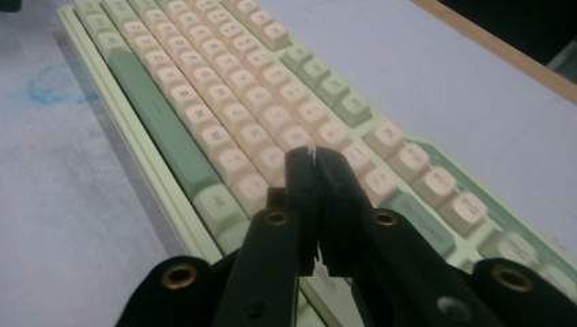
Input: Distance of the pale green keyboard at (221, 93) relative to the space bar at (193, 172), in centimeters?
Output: 5.8 cm
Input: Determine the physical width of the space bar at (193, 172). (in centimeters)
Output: 1.8 cm
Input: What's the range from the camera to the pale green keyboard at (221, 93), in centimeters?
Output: 18.0 cm
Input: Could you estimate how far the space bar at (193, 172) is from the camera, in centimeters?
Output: 14.7 cm
